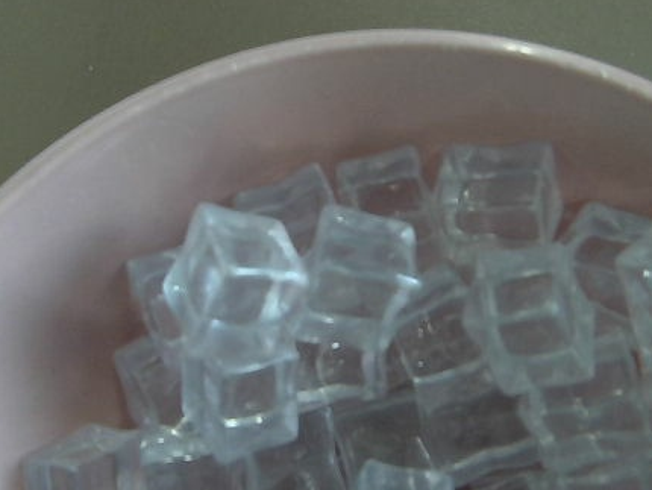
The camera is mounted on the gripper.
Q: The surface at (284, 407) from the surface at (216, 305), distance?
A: 2.8 centimeters.
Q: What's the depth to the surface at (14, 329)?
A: 14.6 centimeters.
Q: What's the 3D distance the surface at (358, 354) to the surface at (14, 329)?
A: 7.4 centimeters.
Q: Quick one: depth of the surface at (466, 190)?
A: 15.9 centimeters.
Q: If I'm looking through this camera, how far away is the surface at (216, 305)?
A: 15.3 centimeters.
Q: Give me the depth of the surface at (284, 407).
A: 16.0 centimeters.
